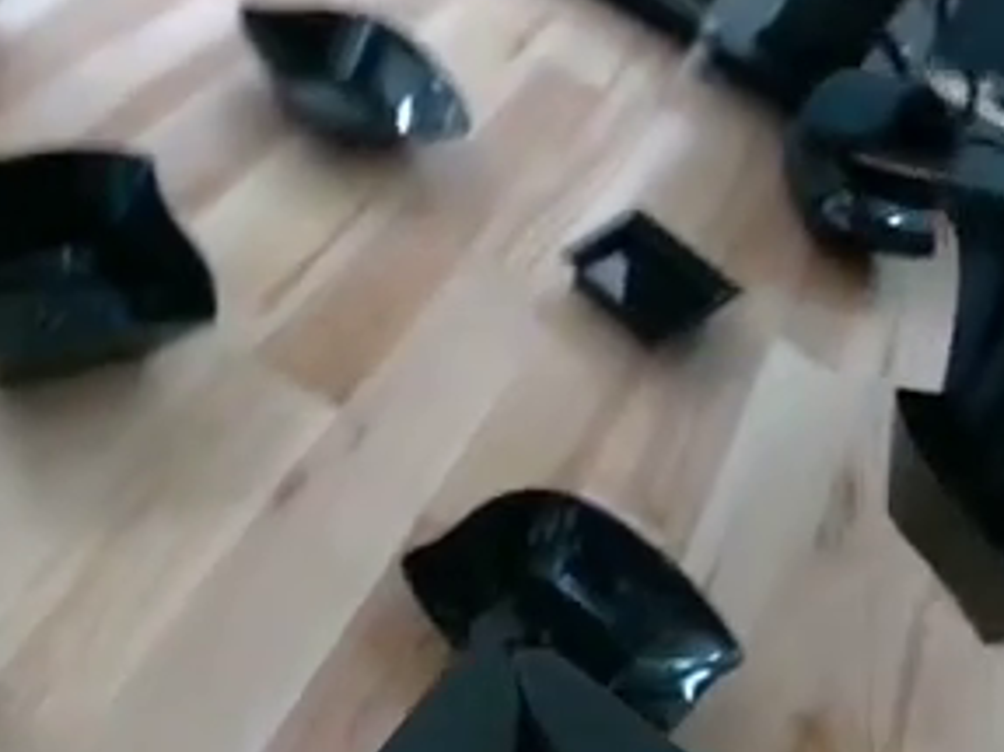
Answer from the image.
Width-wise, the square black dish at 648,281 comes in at 6.0 cm.
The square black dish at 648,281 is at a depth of 47.9 cm.
